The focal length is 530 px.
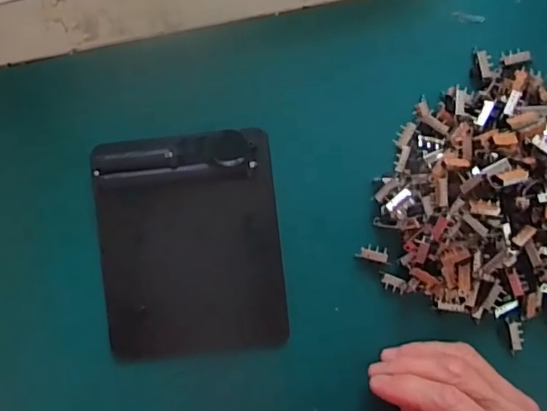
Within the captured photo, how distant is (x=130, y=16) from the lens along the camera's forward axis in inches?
13.17

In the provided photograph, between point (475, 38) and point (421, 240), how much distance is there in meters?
0.130

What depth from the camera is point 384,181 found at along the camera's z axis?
0.317 meters

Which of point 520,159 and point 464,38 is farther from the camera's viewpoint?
point 464,38

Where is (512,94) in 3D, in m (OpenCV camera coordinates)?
(0.140, -0.065, 0.309)

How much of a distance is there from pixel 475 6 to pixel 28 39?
11.01 inches

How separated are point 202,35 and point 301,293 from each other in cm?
17.3

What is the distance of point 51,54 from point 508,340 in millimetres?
333

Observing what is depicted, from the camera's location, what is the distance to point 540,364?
0.318m

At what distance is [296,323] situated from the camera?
326 mm

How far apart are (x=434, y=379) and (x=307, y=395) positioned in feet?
0.260

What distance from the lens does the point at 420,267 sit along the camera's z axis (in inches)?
12.29

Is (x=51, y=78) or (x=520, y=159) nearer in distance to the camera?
(x=520, y=159)

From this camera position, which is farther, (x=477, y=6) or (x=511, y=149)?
(x=477, y=6)

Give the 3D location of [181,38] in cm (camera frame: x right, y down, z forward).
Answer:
(-5.8, -10.5, 33.4)

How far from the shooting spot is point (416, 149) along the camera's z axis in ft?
1.044

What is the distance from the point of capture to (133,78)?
33.6 cm

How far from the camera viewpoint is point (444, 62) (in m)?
0.327

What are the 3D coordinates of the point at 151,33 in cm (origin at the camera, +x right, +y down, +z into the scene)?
(-7.7, -10.9, 33.4)

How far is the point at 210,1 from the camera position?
0.331m

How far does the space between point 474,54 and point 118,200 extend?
23.5cm
